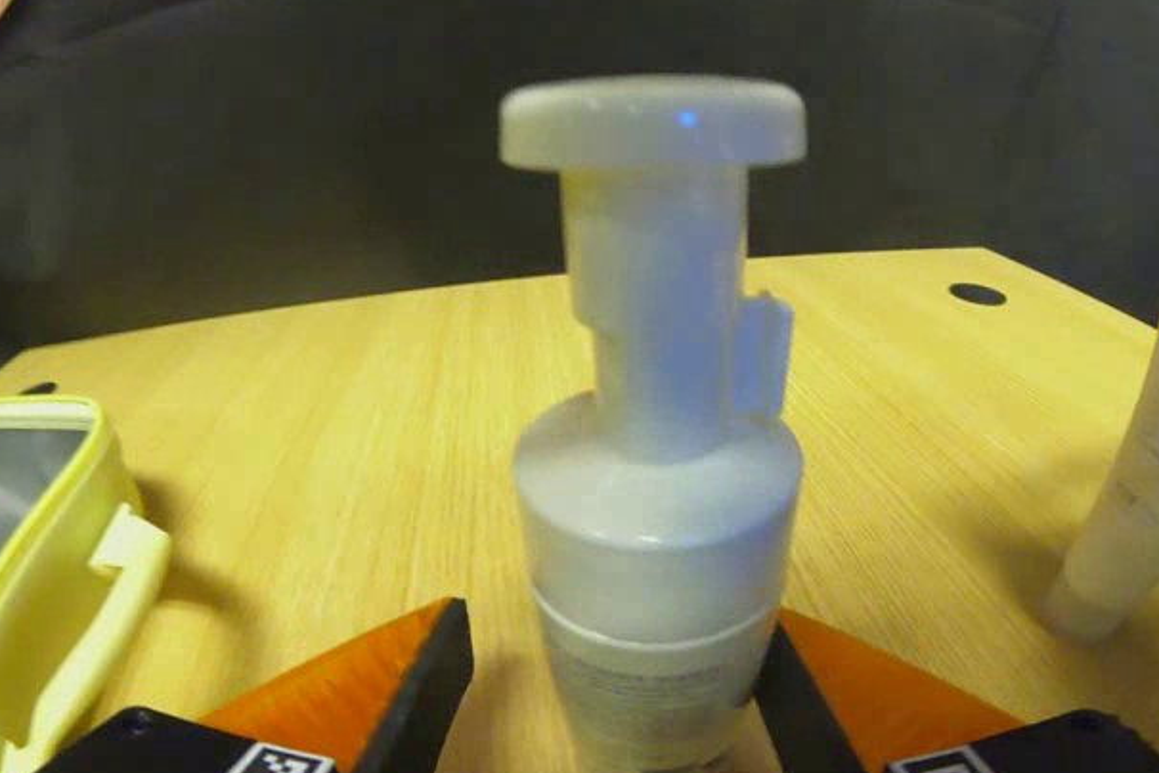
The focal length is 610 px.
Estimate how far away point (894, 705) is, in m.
0.085
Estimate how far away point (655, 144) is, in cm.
6.2
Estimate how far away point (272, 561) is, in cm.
23.1
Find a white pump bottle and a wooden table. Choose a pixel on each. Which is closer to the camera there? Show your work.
White pump bottle: pixel (655, 511), depth ≈ 8.0 cm
Wooden table: pixel (345, 435), depth ≈ 32.8 cm
Compare the depths: 8.0 < 32.8
Closer to the camera: white pump bottle
